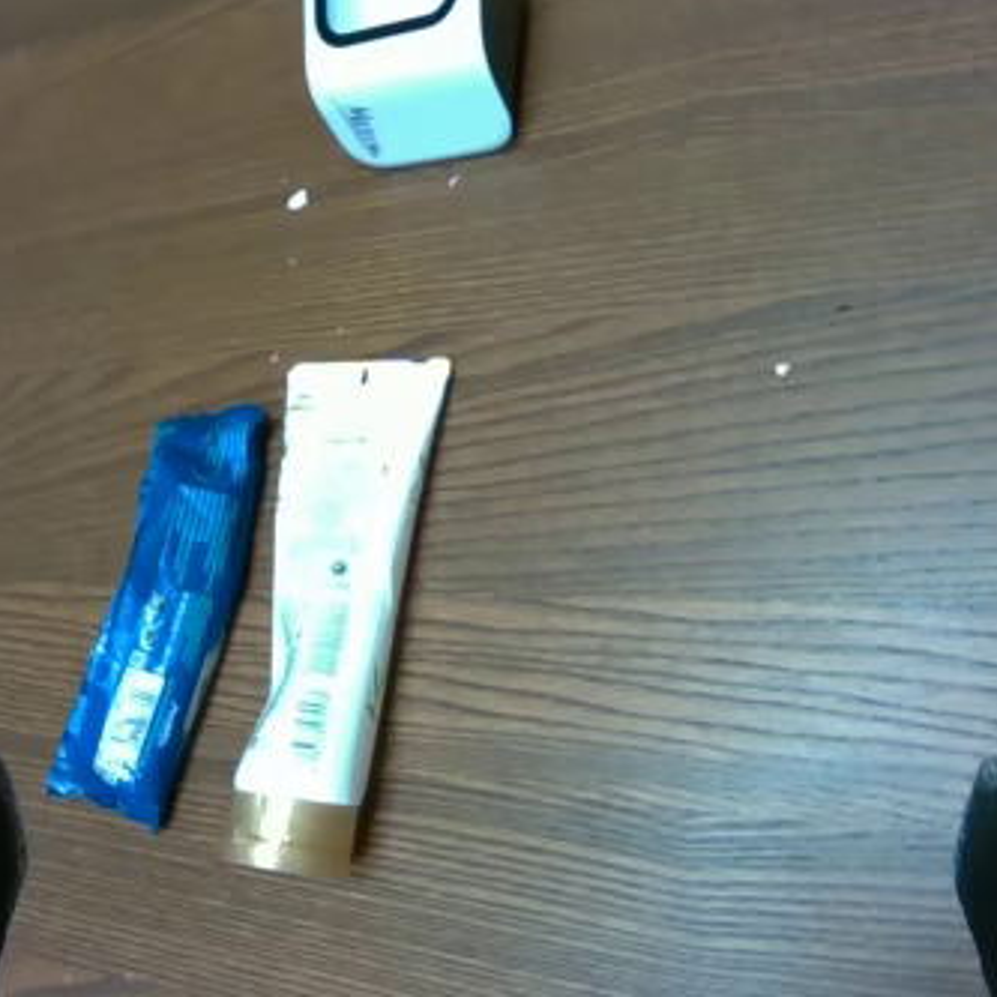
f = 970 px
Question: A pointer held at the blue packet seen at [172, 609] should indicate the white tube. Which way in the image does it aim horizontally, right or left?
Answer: right

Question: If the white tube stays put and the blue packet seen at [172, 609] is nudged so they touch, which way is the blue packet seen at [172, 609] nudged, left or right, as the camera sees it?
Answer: right

